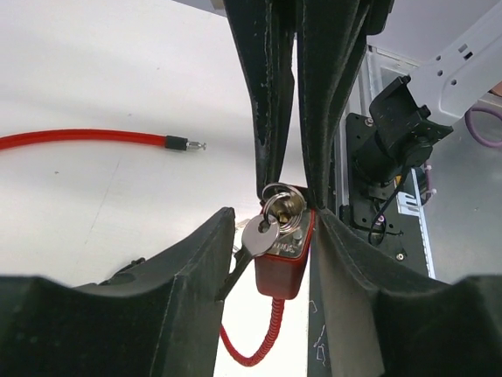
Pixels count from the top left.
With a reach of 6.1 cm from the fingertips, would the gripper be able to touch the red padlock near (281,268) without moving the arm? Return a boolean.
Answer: true
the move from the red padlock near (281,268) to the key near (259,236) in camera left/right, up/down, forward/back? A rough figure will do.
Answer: left 1 cm, up 1 cm, back 0 cm
